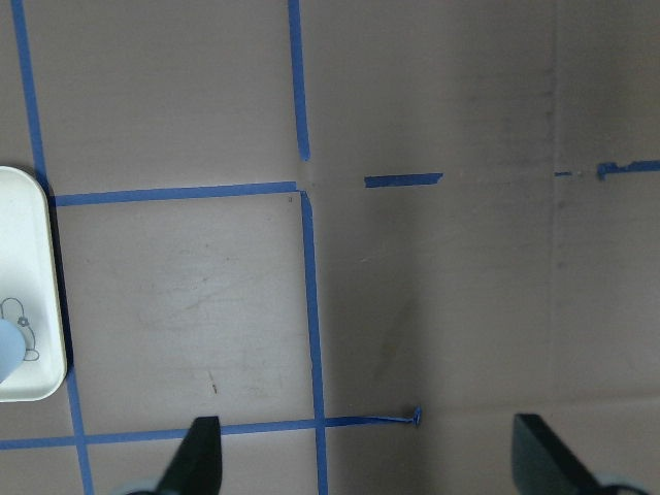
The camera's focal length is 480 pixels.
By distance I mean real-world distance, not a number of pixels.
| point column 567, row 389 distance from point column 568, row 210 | 18.5 cm |
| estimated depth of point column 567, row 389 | 49.2 cm |
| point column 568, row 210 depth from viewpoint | 46.2 cm |
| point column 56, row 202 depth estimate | 44.1 cm |
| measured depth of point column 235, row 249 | 45.5 cm |
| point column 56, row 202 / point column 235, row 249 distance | 17.0 cm |
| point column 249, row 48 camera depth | 42.7 cm |
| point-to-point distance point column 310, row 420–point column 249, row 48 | 36.2 cm |
